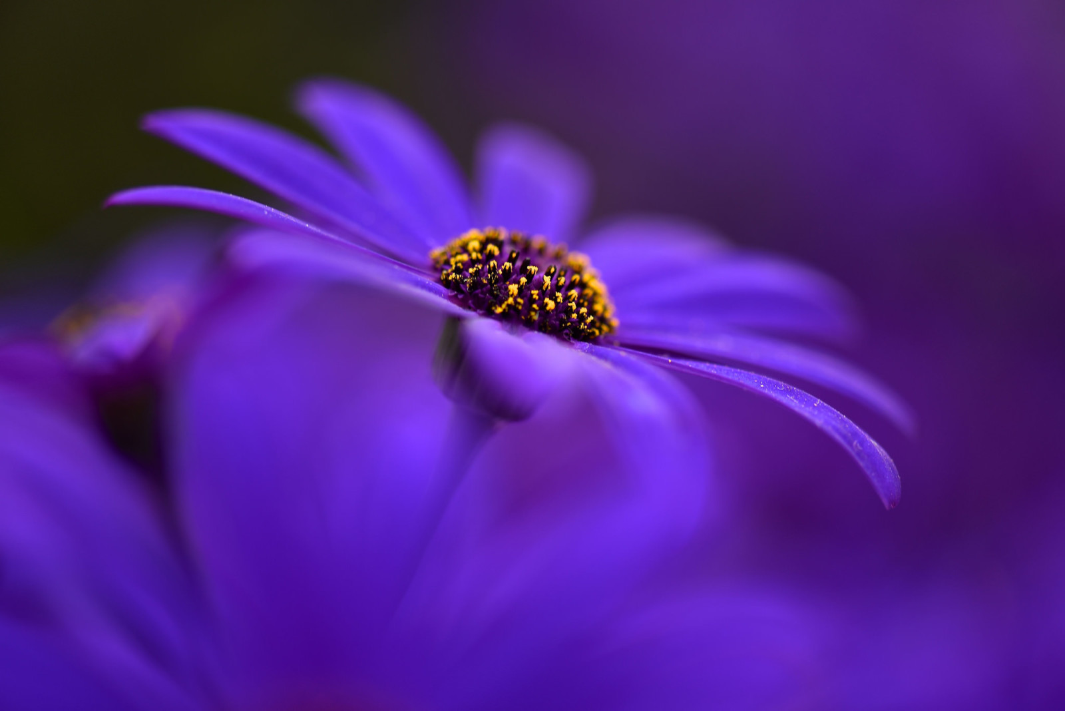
- the flower disc florets at (526,283) estimated length: 1 cm
- the purple flower at (525,273) length: 5 cm
- length (the long slender petal at (295,241)): 2 cm
